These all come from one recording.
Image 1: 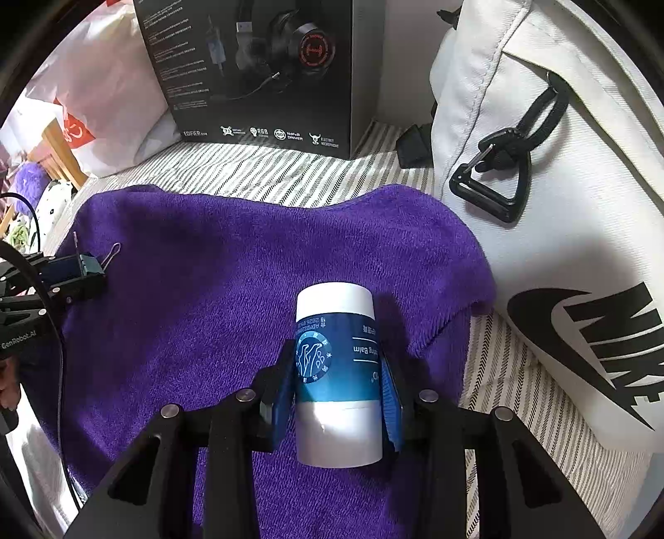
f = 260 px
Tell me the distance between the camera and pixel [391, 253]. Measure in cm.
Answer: In this image, the depth of pixel [391, 253] is roughly 11.8 centimeters.
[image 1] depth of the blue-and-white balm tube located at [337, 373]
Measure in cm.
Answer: The distance from the camera to the blue-and-white balm tube located at [337, 373] is 8.8 centimeters.
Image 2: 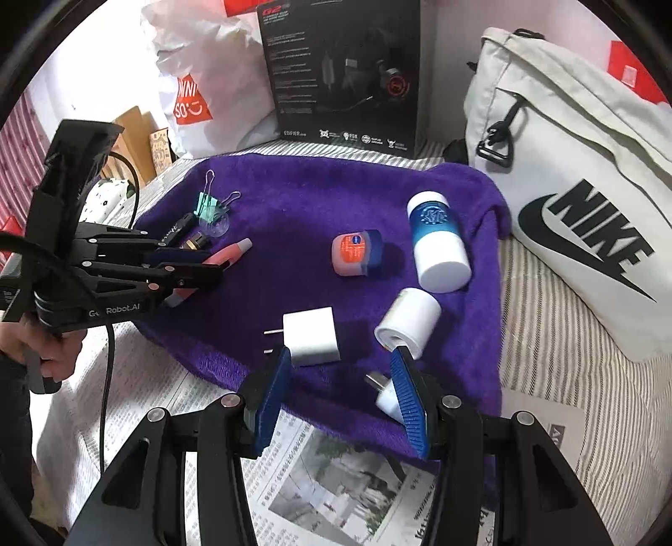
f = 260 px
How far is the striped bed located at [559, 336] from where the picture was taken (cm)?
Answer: The striped bed located at [559, 336] lies at roughly 14.6 centimeters from the camera.
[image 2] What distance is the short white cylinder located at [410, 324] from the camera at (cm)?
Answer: In camera coordinates, the short white cylinder located at [410, 324] has a depth of 13.2 centimeters.
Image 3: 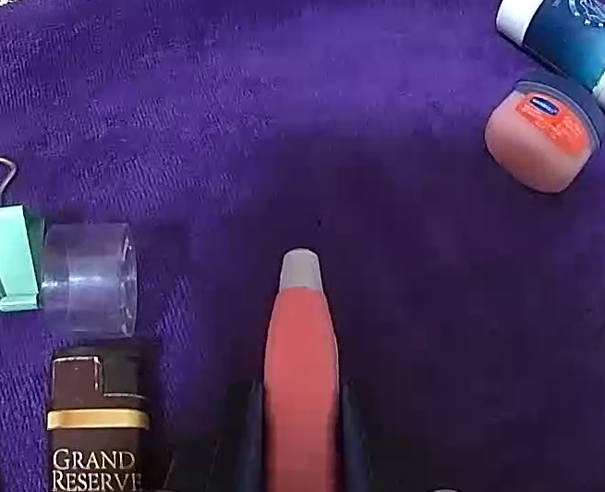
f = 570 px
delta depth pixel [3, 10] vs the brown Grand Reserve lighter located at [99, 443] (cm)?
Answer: Compared with the brown Grand Reserve lighter located at [99, 443], pixel [3, 10] is farther from the lens by 3.8 centimeters.
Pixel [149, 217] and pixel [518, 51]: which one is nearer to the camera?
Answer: In the comparison between pixel [149, 217] and pixel [518, 51], the closer to the camera is pixel [149, 217].
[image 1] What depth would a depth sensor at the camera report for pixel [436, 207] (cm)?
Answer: The scene depth at pixel [436, 207] is 11.5 centimeters.
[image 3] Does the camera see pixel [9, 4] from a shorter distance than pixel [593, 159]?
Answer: Yes.
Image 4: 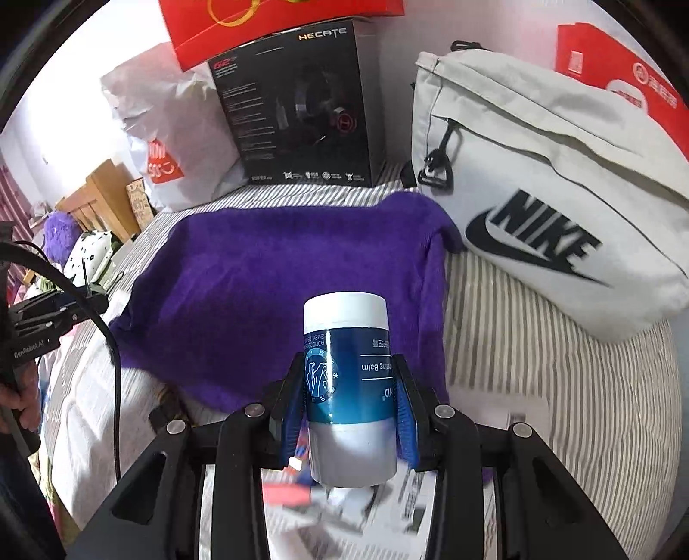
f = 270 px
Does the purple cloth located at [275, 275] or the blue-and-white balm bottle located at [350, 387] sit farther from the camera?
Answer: Comparing the blue-and-white balm bottle located at [350, 387] and the purple cloth located at [275, 275], the more distant object is the purple cloth.
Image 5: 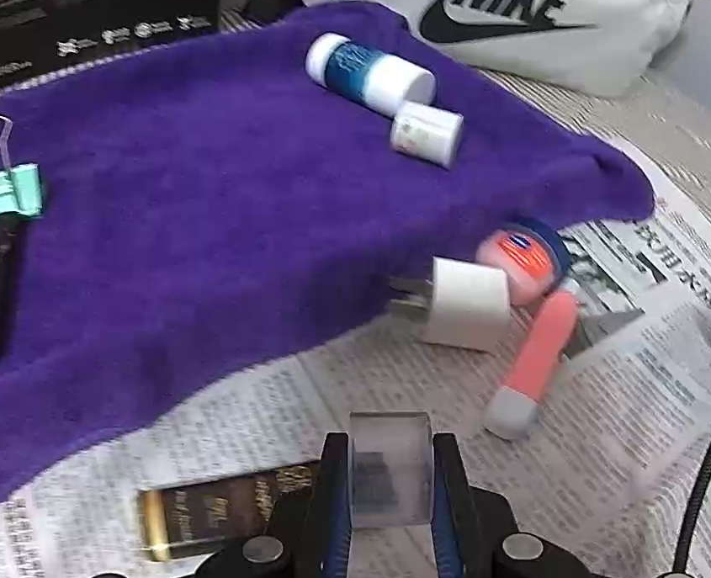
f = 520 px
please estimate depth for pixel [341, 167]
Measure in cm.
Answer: Measured from the camera, pixel [341, 167] is 26.1 centimeters away.
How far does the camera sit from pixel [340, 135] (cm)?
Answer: The z-distance from the camera to pixel [340, 135] is 28.3 centimeters.
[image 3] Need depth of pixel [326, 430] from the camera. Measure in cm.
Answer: Pixel [326, 430] lies at roughly 11.4 centimeters from the camera.
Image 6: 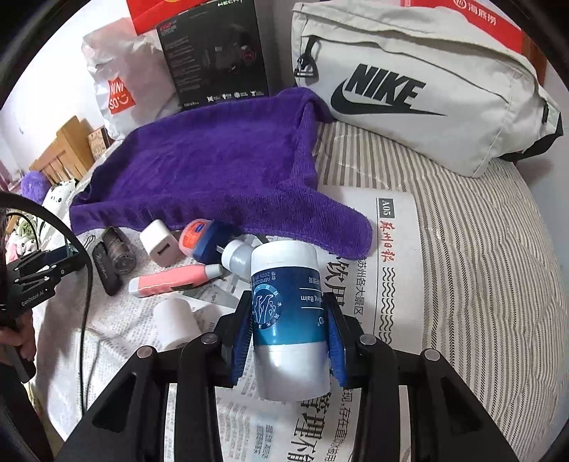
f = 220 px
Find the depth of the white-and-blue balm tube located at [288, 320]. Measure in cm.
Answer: The white-and-blue balm tube located at [288, 320] lies at roughly 8.6 centimeters from the camera.
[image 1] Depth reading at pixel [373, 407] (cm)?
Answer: Pixel [373, 407] has a depth from the camera of 8.5 centimeters.
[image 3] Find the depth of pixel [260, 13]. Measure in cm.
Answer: The depth of pixel [260, 13] is 18.3 centimeters.
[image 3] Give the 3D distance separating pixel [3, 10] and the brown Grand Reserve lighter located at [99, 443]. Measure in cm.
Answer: The distance from pixel [3, 10] to the brown Grand Reserve lighter located at [99, 443] is 13.0 centimeters.
